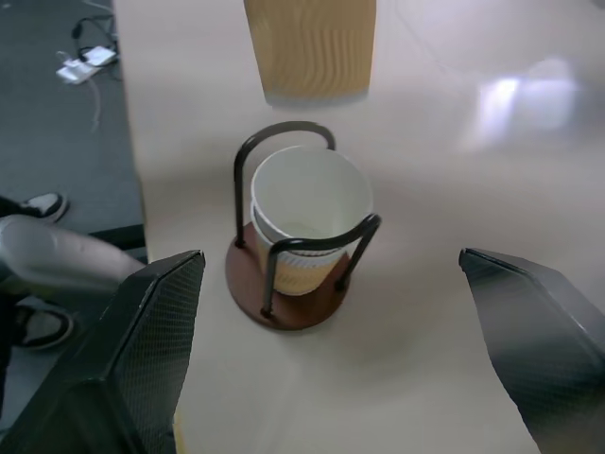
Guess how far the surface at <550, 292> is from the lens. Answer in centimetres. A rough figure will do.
7

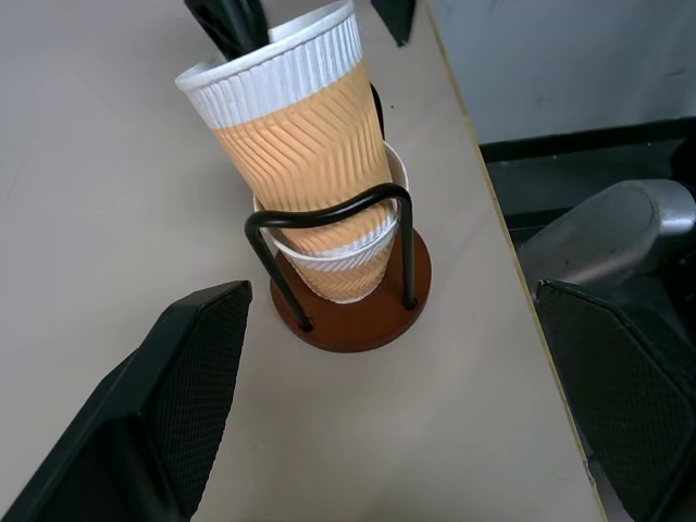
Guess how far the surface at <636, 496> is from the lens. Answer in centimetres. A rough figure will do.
7

